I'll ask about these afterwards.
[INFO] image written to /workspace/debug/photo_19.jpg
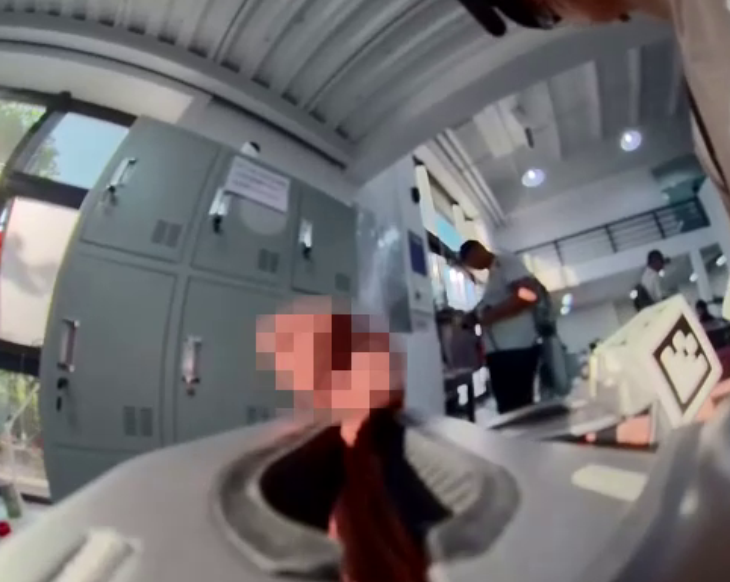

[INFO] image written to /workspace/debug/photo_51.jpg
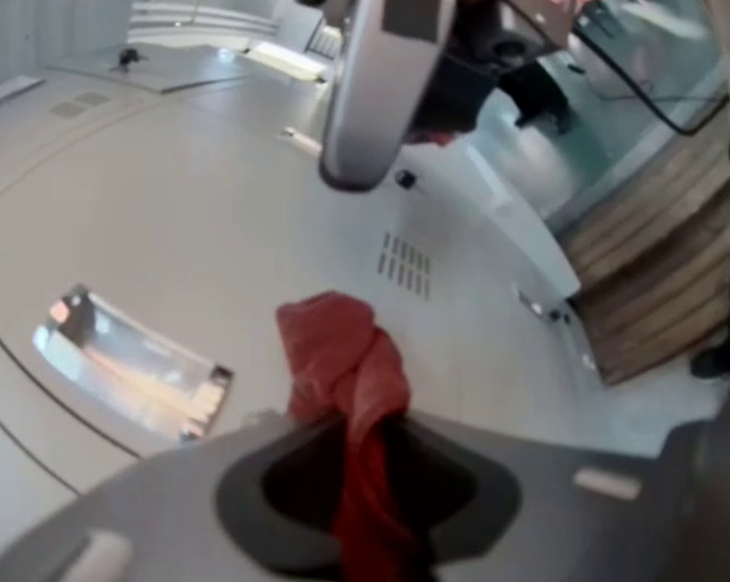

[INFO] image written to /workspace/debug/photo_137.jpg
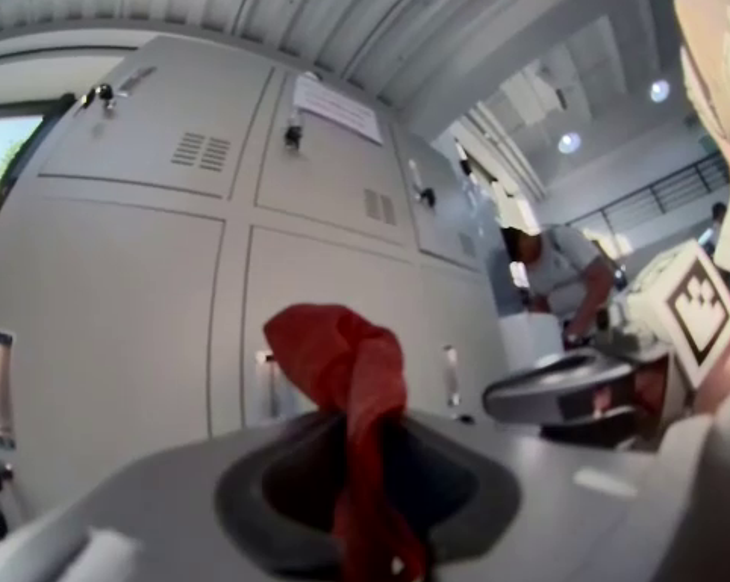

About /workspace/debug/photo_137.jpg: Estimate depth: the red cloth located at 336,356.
108 mm.
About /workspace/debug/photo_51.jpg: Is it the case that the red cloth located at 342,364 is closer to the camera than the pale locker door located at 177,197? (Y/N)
Y.
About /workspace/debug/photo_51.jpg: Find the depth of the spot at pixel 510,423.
The depth is 192 mm.
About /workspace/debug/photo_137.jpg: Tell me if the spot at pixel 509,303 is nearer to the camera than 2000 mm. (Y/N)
Y.
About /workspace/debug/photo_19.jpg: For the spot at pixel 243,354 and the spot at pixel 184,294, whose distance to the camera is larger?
The spot at pixel 243,354 is the more distant one.
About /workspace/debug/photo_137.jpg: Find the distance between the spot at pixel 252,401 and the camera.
192 mm from the camera.
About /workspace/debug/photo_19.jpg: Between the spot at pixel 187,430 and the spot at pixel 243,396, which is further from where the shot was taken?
Farther: the spot at pixel 243,396
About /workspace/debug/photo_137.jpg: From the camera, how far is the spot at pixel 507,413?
It's roughly 133 mm from the lens.
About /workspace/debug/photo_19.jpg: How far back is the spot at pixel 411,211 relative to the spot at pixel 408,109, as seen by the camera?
About 1101 mm.
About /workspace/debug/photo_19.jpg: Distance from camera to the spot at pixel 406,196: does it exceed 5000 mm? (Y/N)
N.
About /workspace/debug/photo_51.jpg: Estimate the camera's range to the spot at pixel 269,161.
204 mm, roughly.
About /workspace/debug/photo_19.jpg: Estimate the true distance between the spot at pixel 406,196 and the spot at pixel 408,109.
Roughly 1167 mm in a straight line.
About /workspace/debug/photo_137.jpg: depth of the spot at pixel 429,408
About 317 mm from the camera.
